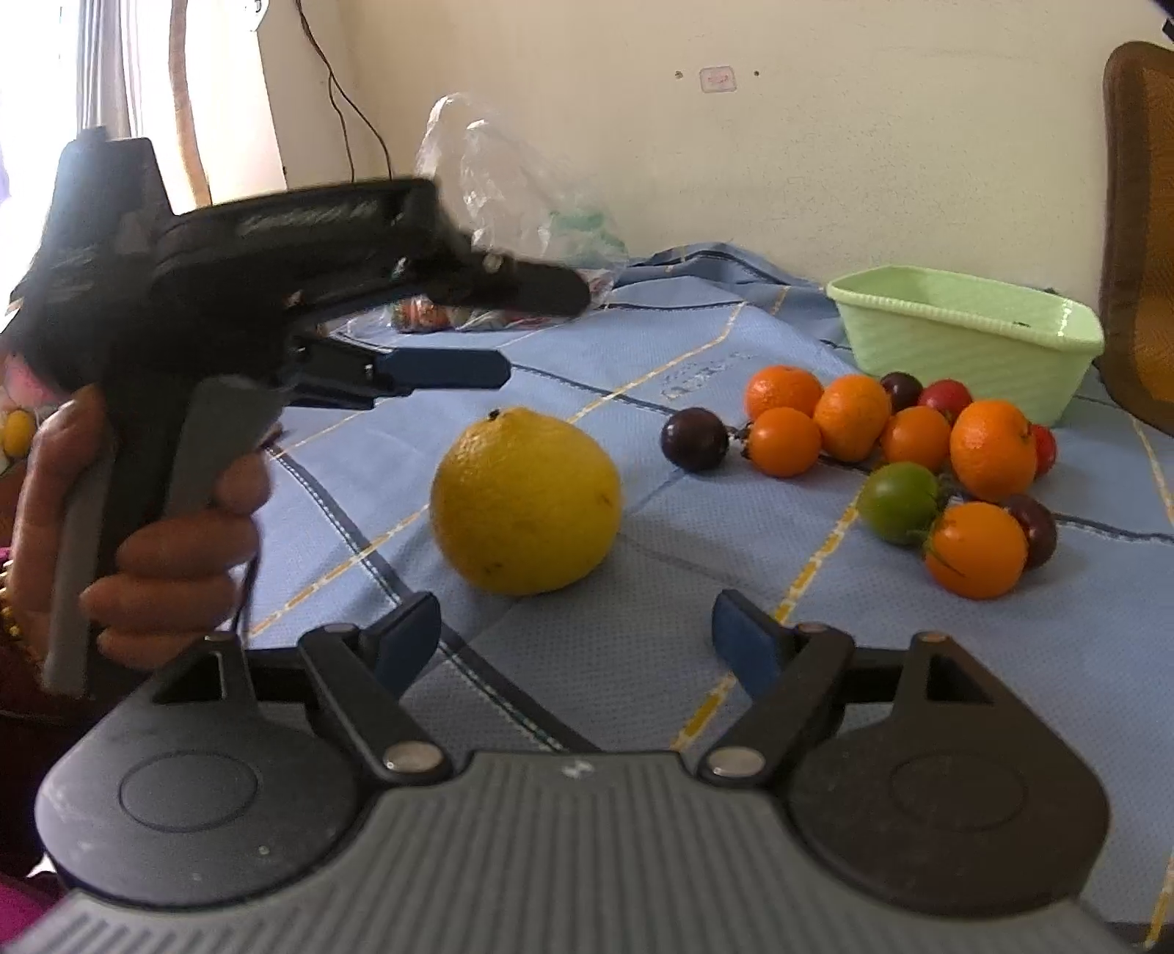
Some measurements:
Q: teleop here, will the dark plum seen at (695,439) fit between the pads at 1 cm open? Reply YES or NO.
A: NO
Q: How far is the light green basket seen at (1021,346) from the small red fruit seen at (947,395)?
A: approximately 5.7 cm
